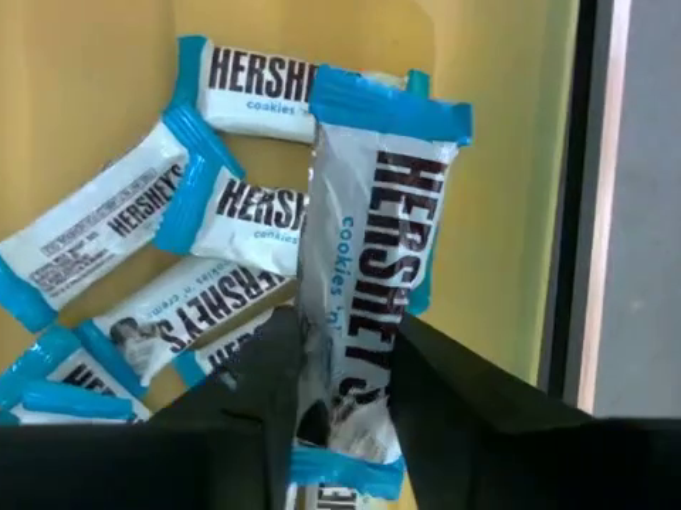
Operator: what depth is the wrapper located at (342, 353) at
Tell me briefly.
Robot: Roughly 3.8in.
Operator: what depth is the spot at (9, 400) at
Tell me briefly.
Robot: Roughly 5.6in.
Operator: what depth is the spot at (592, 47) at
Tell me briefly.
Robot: Roughly 7.5in.
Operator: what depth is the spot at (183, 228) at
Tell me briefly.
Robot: Roughly 5.8in.
